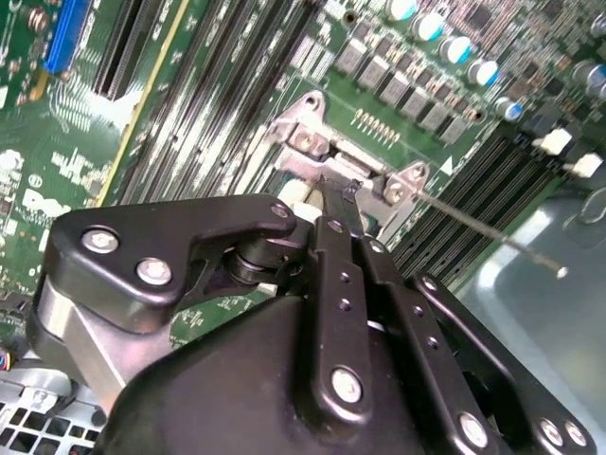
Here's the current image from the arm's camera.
Is point column 162, row 145 less than 30 cm away from where the picture was taken? Return a boolean.
Answer:
true
What's the camera's distance to the lever at column 492, row 237 (centimetres)?
Answer:
18.3 cm
How far is it from the lever at column 492, row 237 over to point column 195, row 166 (centimetres)?
Answer:
14.4 cm
what depth is point column 195, row 166 at
In centimetres, please.
Answer:
15.5 cm
Taking 10 cm as the threshold, is point column 347, row 214 beyond it from the camera? Return a boolean.
Answer:
true
Is point column 129, row 257 nearer to the camera than point column 432, row 206, or the other way round?
Answer:
point column 129, row 257
